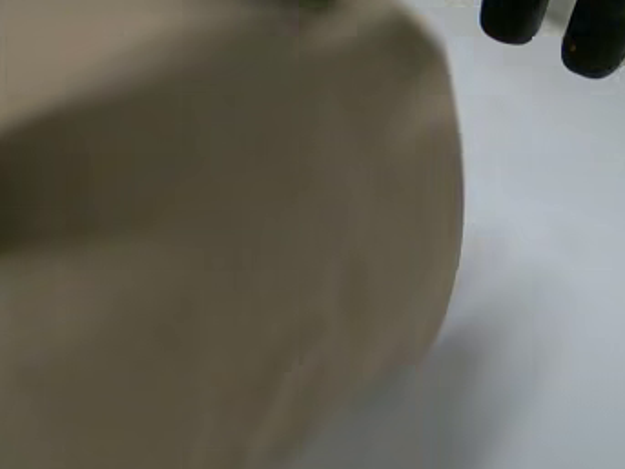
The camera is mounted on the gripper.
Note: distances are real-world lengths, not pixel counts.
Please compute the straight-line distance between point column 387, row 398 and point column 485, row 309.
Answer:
Approx. 7.9 cm
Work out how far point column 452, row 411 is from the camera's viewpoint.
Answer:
Approx. 30.2 cm
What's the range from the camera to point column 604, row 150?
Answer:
Approx. 47.2 cm
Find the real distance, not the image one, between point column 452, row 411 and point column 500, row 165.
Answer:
Approx. 18.5 cm
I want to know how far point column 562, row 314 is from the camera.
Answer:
Approx. 35.8 cm
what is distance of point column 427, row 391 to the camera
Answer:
Approx. 30.9 cm
